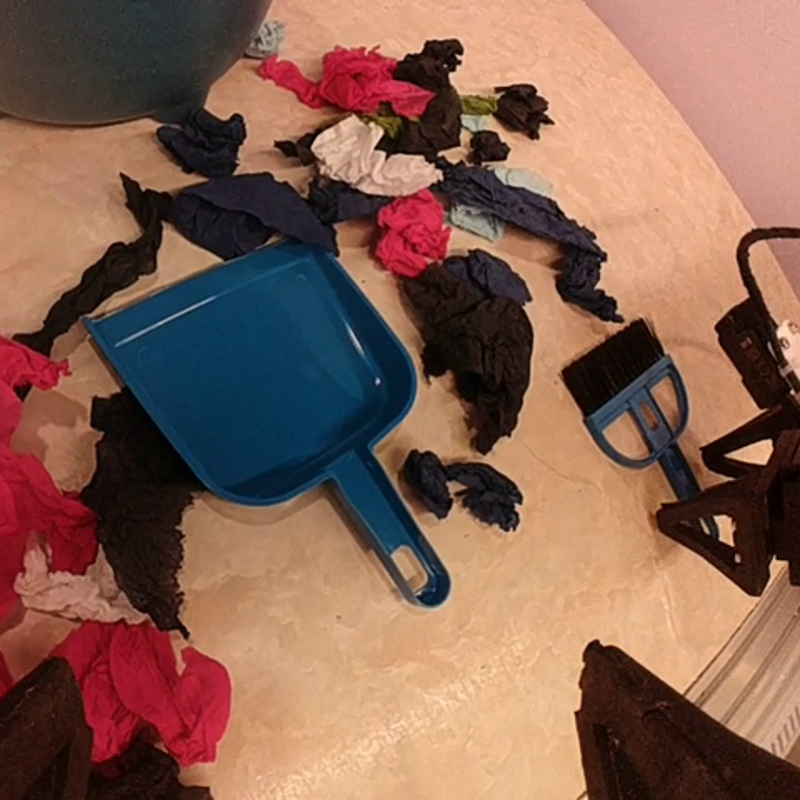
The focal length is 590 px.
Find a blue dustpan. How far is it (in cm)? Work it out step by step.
Position in the image: (269, 370)
Edges: (195, 275), (444, 597)
Span in the image = sqrt((444 - 195)^2 + (597 - 275)^2) = 407 px
Real span ≈ 18.5 cm
Distance = focal length * real span / span in the image = 590 * 18.5 / 407 = 26.8 cm
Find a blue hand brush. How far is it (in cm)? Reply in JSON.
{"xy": [614, 379], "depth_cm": 33.4}
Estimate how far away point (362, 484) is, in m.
0.251
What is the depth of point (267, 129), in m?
0.328
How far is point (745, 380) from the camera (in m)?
0.254
